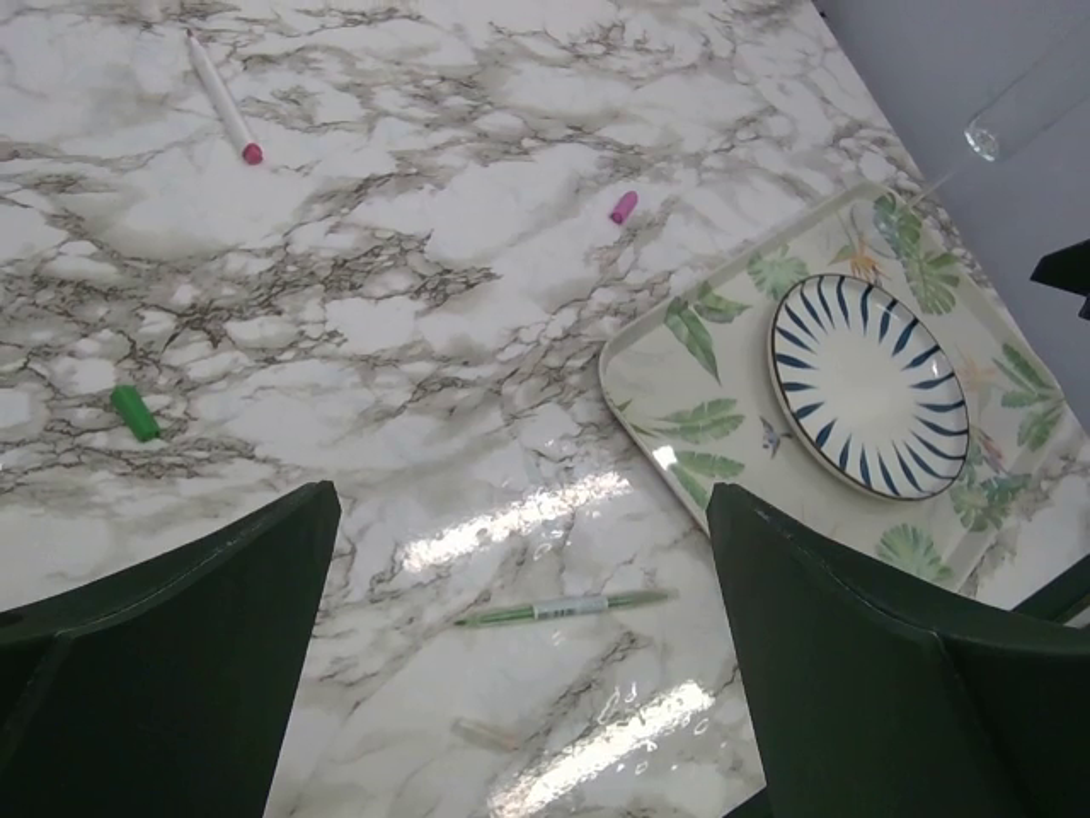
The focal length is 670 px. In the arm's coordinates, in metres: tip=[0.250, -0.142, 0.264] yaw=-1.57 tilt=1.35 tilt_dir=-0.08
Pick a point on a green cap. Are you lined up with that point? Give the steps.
Green cap: at (126, 399)
Where the gripper would land if lowered vertically: (376, 643)
Gap right in the picture ≈ -0.146 m
Gap up in the picture ≈ 0.115 m
Picture right, in the arm's axes = (cos(yaw), sin(yaw)) = (cos(-1.57), sin(-1.57)) = (0.001, -1.000)
Picture up, in the arm's axes = (-sin(yaw), cos(yaw)) = (1.000, 0.001)
Move = gap right × picture right + gap up × picture up = -0.146 × (0.001, -1.000) + 0.115 × (1.000, 0.001) = (0.115, 0.146) m
Goal = tip + move = (0.250, -0.142) + (0.115, 0.146) = (0.365, 0.004) m
Length of the move = √(0.115² + 0.146²) = 0.186 m
Lined up (within 0.02 m)? 0.186 ≥ 0.02, so no
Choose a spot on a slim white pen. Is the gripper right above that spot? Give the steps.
Slim white pen: at (222, 97)
Where the gripper would land if lowered vertically: (376, 643)
Gap right in the picture ≈ -0.144 m
Gap up in the picture ≈ 0.340 m
Picture right, in the arm's axes = (cos(yaw), sin(yaw)) = (cos(-1.57), sin(-1.57)) = (0.001, -1.000)
Picture up, in the arm's axes = (-sin(yaw), cos(yaw)) = (1.000, 0.001)
Move = gap right × picture right + gap up × picture up = -0.144 × (0.001, -1.000) + 0.340 × (1.000, 0.001) = (0.340, 0.144) m
Goal = tip + move = (0.250, -0.142) + (0.340, 0.144) = (0.590, 0.002) m
Length of the move = √(0.340² + 0.144²) = 0.369 m
Lined up (within 0.02 m)? 0.369 ≥ 0.02, so no
